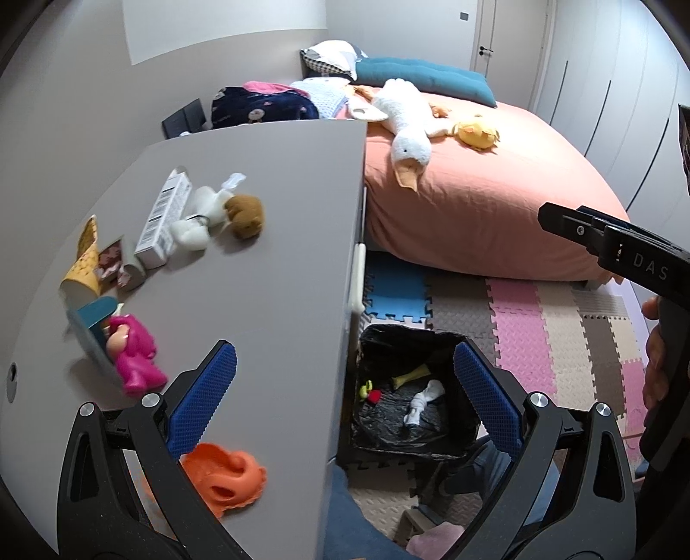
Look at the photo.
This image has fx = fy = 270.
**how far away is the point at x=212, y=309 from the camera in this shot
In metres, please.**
0.193 metres

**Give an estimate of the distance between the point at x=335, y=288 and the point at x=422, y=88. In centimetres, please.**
192.8 centimetres

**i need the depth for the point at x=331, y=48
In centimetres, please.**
138.7 centimetres

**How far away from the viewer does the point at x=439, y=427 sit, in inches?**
28.4 inches

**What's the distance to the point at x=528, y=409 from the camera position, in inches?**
2.4 inches

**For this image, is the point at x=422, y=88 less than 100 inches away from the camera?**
Yes

